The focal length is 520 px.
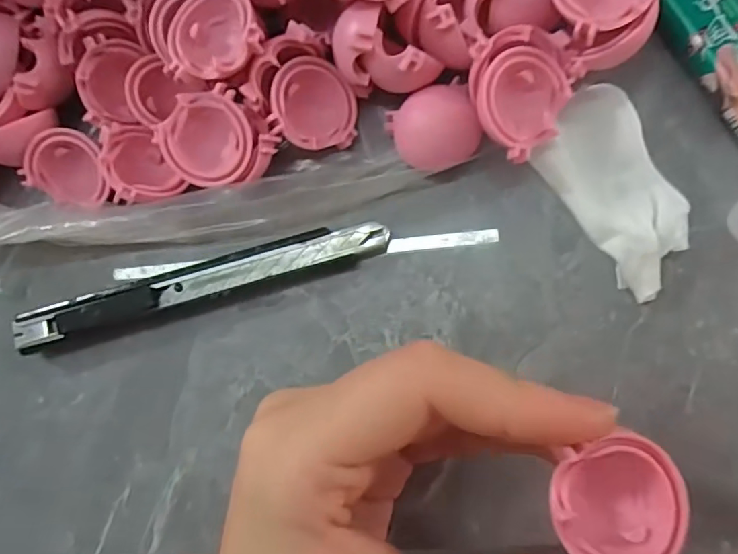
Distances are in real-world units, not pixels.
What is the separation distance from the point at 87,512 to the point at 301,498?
120 mm

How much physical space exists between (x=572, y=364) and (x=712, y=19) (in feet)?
0.383

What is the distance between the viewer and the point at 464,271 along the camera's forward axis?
175 mm

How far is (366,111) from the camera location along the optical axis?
0.183 metres

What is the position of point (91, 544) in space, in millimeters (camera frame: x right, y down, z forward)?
(-97, 94, 182)

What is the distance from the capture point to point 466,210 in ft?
0.584

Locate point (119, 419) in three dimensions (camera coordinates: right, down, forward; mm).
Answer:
(-89, 51, 186)

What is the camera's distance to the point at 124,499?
0.181 m

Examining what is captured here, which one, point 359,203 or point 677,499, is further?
point 359,203

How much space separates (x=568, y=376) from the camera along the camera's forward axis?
0.548 feet

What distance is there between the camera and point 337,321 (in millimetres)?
178

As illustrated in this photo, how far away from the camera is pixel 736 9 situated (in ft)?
0.529

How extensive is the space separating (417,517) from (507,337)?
0.066 metres

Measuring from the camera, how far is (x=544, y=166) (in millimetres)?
169

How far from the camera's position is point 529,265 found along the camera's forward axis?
173 mm

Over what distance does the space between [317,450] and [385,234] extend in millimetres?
86

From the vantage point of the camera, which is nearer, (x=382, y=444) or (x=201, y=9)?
(x=382, y=444)

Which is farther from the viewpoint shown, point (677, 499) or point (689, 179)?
point (689, 179)

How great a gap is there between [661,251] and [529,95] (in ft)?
0.206

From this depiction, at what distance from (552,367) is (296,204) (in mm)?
101

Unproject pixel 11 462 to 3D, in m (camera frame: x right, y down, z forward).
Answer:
(-0.130, 0.067, 0.189)
